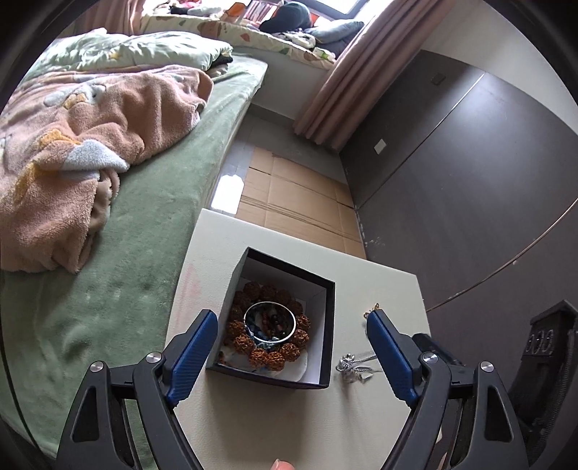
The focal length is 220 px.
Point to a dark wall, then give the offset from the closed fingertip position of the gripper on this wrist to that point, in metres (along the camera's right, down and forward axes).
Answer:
(469, 180), offset (0.686, -0.307, 0.484)

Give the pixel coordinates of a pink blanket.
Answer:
(91, 137)

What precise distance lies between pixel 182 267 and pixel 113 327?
0.336ft

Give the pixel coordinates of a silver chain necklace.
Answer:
[352, 366]

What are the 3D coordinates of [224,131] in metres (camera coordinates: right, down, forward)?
(-0.145, -0.263, 0.422)

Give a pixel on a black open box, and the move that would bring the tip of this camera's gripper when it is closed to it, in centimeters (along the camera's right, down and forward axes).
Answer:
(326, 315), offset (3.7, 3.1, 9.1)

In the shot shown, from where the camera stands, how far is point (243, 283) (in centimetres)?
22.7

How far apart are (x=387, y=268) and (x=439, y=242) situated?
1.676 ft

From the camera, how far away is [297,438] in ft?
0.572

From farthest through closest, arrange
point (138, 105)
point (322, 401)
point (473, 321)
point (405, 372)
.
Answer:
point (473, 321), point (138, 105), point (322, 401), point (405, 372)

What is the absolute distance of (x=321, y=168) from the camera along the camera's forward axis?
140.4 centimetres

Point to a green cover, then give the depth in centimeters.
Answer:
(162,202), 25.1 centimeters

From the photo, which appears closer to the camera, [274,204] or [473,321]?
[473,321]

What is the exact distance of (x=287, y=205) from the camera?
1046 mm

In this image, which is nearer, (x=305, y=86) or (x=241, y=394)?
(x=241, y=394)

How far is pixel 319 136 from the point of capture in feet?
4.740

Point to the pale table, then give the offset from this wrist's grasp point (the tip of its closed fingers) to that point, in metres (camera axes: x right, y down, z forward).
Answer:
[289, 426], offset (-0.002, 0.147, 0.049)

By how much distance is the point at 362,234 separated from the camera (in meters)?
1.187

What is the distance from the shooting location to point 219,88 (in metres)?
0.528

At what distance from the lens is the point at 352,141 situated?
152.0cm

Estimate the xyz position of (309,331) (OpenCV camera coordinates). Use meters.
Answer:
(0.020, 0.089, 0.235)

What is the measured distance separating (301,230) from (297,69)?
114.8 centimetres

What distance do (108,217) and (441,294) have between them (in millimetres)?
905
